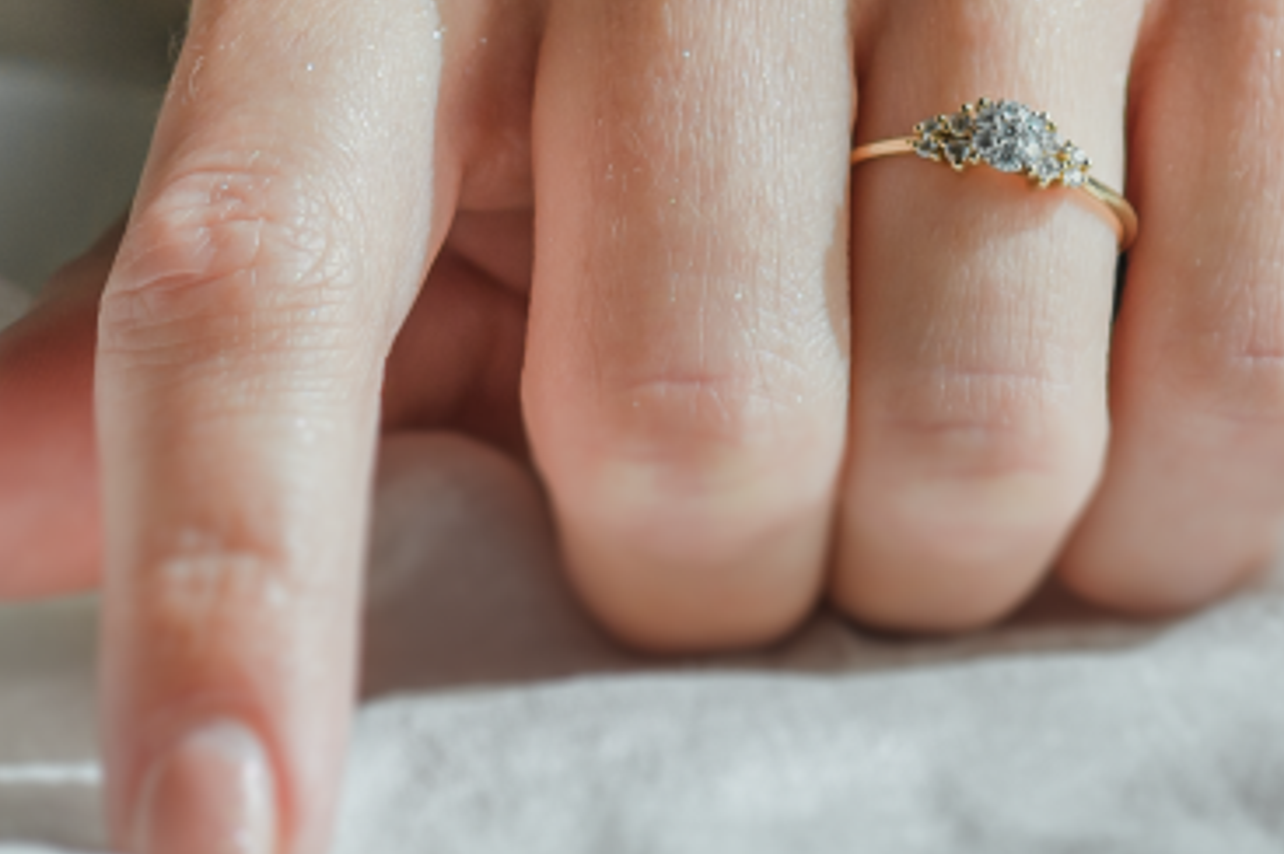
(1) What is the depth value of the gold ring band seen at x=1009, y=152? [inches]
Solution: Approximately 6.2in.
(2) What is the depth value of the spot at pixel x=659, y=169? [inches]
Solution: Approximately 6.0in.
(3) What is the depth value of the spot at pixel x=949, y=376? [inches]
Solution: Approximately 6.1in.
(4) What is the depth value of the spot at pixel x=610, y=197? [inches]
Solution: Approximately 6.0in.
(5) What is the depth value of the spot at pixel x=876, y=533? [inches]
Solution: Approximately 6.2in.
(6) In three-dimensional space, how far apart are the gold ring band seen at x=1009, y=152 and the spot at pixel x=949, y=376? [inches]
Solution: About 0.6in, straight-line.
